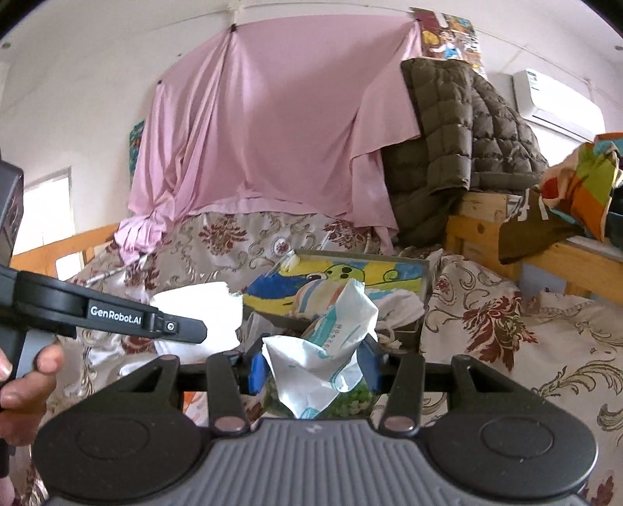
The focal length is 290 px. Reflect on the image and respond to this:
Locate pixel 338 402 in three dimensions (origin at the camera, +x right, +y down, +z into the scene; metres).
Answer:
(0.027, 0.155, 0.314)

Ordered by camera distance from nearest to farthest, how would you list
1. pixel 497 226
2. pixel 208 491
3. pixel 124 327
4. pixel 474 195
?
pixel 208 491
pixel 124 327
pixel 497 226
pixel 474 195

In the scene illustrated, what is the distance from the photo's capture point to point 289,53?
3.405ft

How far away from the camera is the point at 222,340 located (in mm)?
235

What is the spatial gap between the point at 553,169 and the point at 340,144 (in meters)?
0.868

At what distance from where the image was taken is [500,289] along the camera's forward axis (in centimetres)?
42.5

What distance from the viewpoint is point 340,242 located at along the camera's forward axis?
786 millimetres

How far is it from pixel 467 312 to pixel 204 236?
722 mm

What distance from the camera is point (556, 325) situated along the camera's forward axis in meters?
0.256

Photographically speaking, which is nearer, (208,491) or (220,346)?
(208,491)

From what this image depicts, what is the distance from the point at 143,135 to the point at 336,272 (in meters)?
1.129

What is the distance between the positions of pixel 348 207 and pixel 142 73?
1.299 meters

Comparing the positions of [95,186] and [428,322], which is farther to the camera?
[95,186]

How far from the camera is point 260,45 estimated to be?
3.372 feet

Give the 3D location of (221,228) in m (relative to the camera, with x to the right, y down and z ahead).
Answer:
(-0.283, -0.128, 0.839)

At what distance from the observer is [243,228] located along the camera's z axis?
2.754 feet

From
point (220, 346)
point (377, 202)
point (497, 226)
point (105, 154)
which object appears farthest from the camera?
point (105, 154)

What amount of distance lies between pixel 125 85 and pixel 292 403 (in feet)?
5.641

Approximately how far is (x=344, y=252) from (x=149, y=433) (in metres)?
0.682

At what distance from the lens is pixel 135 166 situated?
3.702 ft

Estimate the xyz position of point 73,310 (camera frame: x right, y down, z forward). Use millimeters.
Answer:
(-107, 18, 93)

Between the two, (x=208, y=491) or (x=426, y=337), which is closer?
(x=208, y=491)

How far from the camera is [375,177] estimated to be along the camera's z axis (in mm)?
849
